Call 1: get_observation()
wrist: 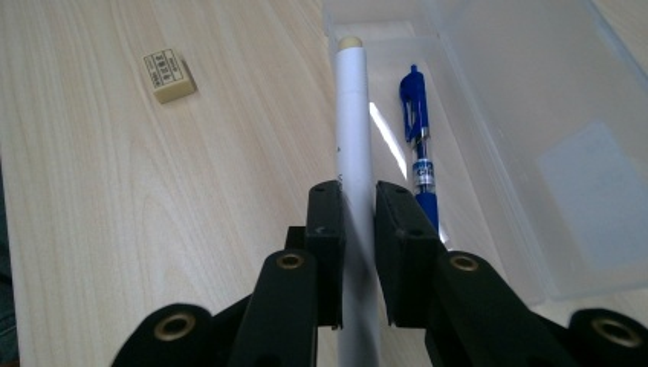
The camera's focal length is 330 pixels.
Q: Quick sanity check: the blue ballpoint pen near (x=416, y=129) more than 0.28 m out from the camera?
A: no
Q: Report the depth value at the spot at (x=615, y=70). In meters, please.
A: approx. 0.125 m
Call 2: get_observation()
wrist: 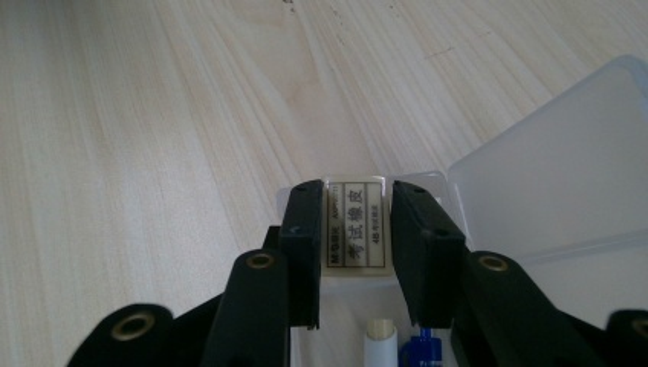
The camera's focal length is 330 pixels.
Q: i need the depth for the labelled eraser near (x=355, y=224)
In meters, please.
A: approx. 0.097 m
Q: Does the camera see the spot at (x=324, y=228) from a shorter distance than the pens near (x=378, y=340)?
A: yes
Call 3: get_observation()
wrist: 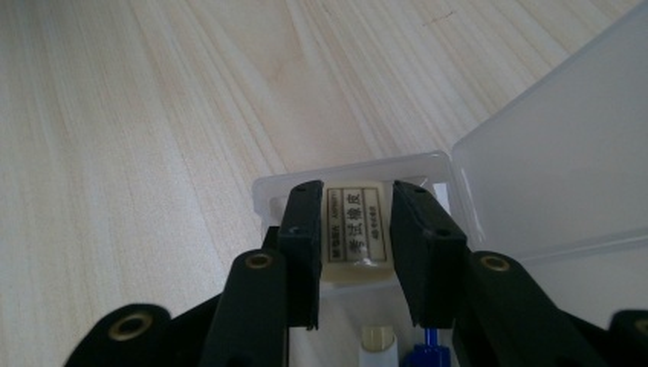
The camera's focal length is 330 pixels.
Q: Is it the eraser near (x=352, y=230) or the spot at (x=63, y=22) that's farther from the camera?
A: the spot at (x=63, y=22)
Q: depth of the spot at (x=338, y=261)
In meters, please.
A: approx. 0.093 m
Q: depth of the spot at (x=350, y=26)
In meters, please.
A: approx. 0.165 m
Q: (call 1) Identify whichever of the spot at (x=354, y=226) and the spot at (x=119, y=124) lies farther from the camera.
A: the spot at (x=119, y=124)
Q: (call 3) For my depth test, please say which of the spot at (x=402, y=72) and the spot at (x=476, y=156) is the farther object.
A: the spot at (x=402, y=72)
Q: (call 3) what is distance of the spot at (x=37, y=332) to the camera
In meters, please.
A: approx. 0.124 m
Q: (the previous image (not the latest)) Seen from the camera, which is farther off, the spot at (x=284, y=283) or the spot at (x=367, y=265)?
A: the spot at (x=367, y=265)
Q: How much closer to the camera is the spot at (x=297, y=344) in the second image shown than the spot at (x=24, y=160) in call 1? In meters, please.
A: 0.052 m
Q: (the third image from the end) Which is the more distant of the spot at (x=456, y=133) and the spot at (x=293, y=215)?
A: the spot at (x=456, y=133)
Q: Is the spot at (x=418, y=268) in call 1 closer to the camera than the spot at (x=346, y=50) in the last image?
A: yes
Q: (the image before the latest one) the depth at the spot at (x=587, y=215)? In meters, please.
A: approx. 0.089 m
